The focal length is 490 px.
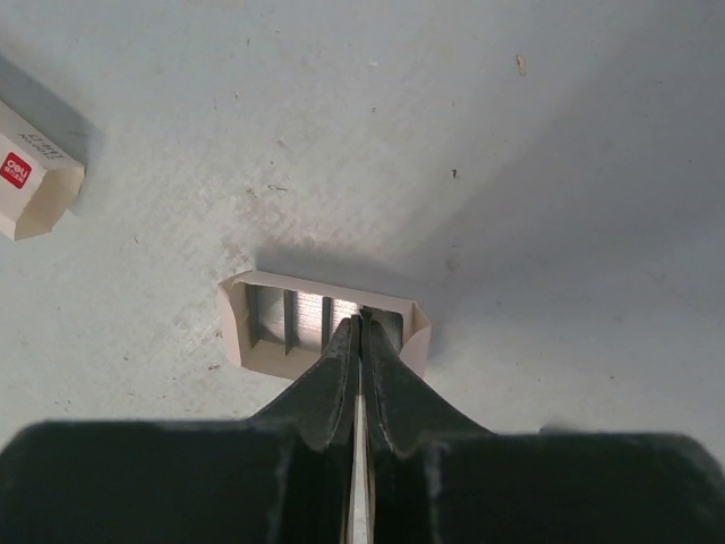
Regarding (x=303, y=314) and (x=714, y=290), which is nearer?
(x=714, y=290)

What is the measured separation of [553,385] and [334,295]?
0.237 ft

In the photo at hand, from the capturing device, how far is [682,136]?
0.358ft

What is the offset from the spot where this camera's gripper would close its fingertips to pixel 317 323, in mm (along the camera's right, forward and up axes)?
(-14, 10, 0)

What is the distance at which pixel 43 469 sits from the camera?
1.25 inches

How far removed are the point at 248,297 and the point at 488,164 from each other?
8.5cm

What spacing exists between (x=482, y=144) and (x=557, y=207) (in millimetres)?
25

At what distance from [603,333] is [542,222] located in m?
0.038

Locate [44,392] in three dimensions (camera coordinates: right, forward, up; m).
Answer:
(-0.150, 0.230, -0.057)

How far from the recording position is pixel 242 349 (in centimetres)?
16.1

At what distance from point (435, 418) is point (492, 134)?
75 millimetres

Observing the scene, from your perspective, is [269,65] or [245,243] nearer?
[269,65]

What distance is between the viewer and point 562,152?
11.8 cm

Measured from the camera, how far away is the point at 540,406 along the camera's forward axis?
6.02 inches

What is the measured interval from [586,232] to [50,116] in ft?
0.547

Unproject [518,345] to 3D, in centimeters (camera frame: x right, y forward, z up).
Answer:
(4.6, 14.5, -2.2)

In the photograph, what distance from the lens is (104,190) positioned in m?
0.165

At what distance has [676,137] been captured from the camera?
110 mm

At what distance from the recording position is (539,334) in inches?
5.58

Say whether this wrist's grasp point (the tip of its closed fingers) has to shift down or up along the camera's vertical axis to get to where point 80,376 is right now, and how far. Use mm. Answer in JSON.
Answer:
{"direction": "down", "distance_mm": 30}

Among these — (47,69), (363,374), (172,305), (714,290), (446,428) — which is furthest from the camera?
(172,305)

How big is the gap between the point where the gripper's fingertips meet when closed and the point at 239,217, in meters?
0.051

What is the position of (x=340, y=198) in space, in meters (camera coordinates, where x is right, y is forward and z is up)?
(-0.006, 0.141, 0.021)

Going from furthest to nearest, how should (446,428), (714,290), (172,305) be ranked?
1. (172,305)
2. (714,290)
3. (446,428)

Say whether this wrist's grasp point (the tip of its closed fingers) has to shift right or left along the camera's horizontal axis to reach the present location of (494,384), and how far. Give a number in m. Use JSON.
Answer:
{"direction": "right", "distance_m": 0.042}

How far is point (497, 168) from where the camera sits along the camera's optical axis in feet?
0.407

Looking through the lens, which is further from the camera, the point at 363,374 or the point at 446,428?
the point at 363,374
